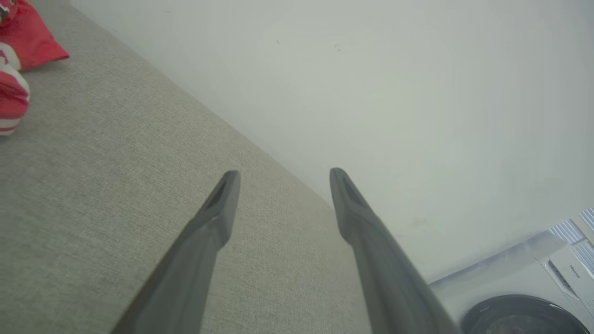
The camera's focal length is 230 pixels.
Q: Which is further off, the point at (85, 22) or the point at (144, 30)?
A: The point at (144, 30)
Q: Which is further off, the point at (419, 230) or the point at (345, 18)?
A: The point at (419, 230)
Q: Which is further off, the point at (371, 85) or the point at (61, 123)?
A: The point at (371, 85)
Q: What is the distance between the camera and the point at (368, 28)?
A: Roughly 50.4 centimetres
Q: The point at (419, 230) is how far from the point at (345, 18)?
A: Roughly 82.9 centimetres
